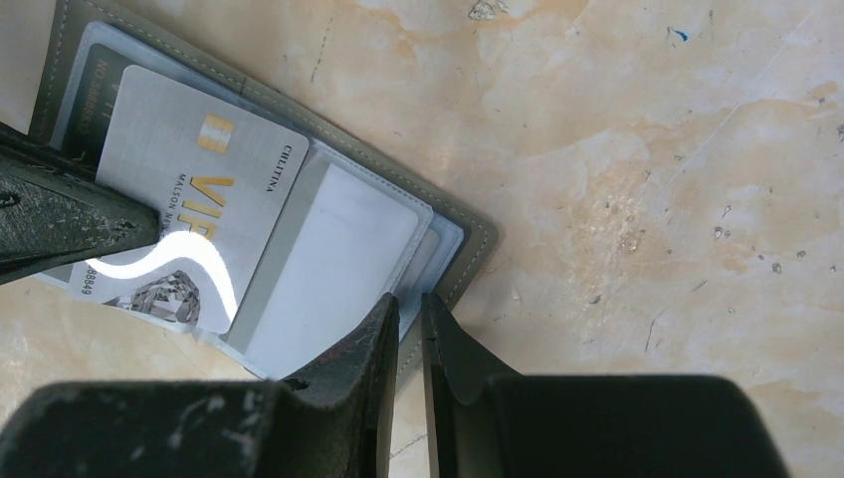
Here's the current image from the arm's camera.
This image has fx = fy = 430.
TCP to the dark VIP card @ (89, 119) along tool axis (cm) = 5.0
TCP to the white VIP card @ (197, 158) along tool axis (cm) = 3.0
the dark VIP card @ (89, 119) lateral side = left
